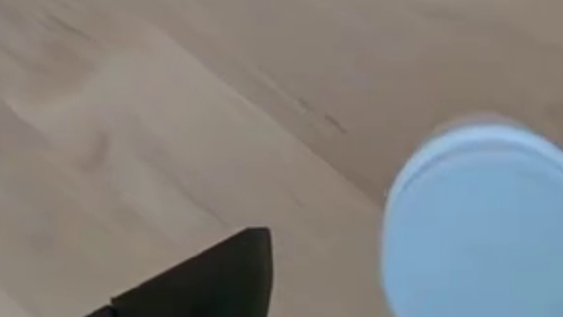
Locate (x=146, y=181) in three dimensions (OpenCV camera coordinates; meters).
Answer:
(-0.037, 0.007, 0.187)

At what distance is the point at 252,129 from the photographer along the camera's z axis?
0.175 m

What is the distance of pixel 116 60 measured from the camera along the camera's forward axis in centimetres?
18.5

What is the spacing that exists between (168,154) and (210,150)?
0.042 ft

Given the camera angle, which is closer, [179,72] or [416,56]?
[416,56]

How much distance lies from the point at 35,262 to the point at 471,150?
155 millimetres

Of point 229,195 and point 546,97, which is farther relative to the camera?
point 229,195

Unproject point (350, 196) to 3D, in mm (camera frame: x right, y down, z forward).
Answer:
(19, 10, 168)

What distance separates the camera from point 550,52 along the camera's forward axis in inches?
5.78

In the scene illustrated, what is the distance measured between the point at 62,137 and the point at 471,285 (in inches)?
5.50

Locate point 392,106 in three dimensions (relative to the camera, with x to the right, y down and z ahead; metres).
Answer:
(0.030, -0.014, 0.161)

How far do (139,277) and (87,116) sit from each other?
0.049 metres

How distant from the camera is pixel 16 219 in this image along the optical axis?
203 millimetres

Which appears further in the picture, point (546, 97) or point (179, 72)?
point (179, 72)

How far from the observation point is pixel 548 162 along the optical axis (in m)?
0.087

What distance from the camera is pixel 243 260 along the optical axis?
0.092 m

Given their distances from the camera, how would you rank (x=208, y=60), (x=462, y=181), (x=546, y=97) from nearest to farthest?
1. (x=462, y=181)
2. (x=546, y=97)
3. (x=208, y=60)

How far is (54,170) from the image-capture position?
0.196 metres

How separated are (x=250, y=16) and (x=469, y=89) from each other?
6.2 centimetres

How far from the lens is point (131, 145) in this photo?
18.7 cm

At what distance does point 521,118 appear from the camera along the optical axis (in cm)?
15.1

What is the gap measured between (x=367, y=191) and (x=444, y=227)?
7.5cm

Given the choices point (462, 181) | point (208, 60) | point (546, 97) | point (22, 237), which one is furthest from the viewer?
point (22, 237)
